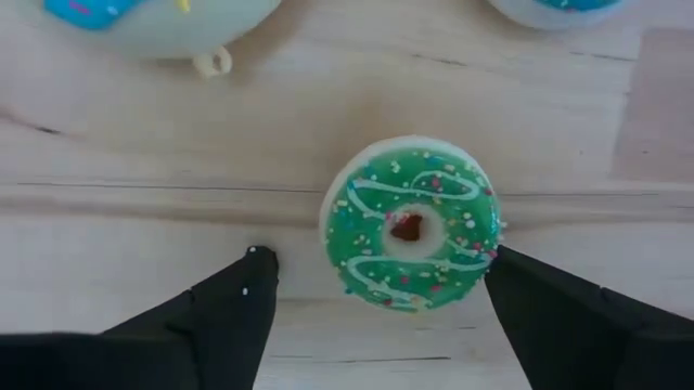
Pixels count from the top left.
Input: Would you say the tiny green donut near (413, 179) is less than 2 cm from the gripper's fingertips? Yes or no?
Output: No.
